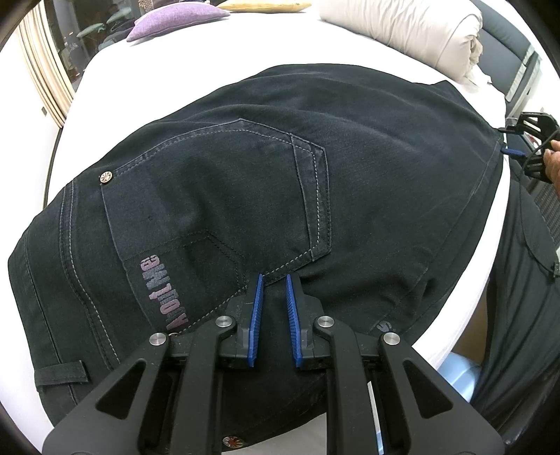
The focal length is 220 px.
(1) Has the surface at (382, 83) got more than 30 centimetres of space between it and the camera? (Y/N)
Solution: N
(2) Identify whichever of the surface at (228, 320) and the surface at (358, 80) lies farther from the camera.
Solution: the surface at (358, 80)
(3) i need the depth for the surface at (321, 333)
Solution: 7.1 centimetres
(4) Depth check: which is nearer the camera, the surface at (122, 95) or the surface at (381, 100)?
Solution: the surface at (381, 100)
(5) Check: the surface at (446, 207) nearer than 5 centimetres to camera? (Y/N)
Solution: N
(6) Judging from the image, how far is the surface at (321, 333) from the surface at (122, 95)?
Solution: 35.0 centimetres
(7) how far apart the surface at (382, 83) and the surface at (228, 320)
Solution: 25.7 centimetres
